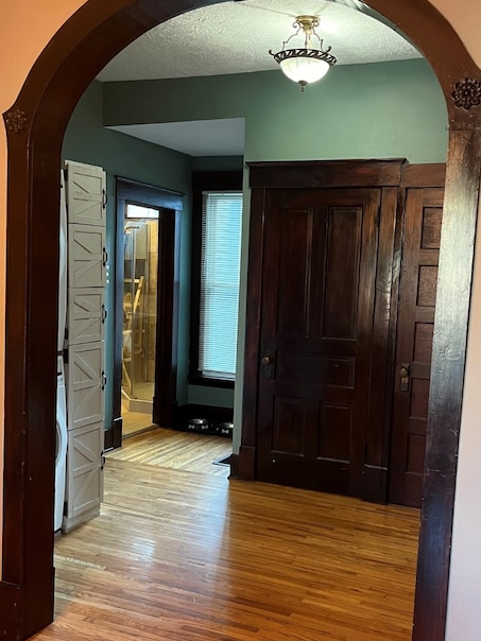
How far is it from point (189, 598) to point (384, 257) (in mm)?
2419

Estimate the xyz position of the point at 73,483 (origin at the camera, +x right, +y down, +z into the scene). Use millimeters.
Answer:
(-959, 941, 3705)

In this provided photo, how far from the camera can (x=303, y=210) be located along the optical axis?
14.5 ft

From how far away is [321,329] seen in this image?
4.45 meters

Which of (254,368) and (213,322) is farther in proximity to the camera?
(213,322)

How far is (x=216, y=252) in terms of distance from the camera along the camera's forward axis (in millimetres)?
6459

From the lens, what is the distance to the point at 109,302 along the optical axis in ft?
17.5

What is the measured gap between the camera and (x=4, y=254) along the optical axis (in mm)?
2575

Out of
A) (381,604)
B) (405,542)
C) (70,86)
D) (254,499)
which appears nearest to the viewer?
(70,86)

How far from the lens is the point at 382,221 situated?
4.18 meters

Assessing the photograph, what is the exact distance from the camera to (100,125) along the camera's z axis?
5.11 m

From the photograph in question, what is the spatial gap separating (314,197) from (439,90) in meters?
1.04

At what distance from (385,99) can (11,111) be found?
2.56 m

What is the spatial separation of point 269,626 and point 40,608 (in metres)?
0.97

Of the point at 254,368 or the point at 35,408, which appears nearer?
the point at 35,408

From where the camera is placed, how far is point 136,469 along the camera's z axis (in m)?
4.94

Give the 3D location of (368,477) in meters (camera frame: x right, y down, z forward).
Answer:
(0.88, 1.08, 4.31)

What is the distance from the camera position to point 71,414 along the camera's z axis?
3.64m

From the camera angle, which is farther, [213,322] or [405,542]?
[213,322]

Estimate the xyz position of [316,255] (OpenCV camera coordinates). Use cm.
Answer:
(53, -45, 441)

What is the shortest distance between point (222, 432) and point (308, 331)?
1977mm

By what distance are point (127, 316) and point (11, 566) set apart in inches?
185

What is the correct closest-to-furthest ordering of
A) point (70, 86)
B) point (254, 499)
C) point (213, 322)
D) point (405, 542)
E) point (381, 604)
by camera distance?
point (70, 86), point (381, 604), point (405, 542), point (254, 499), point (213, 322)
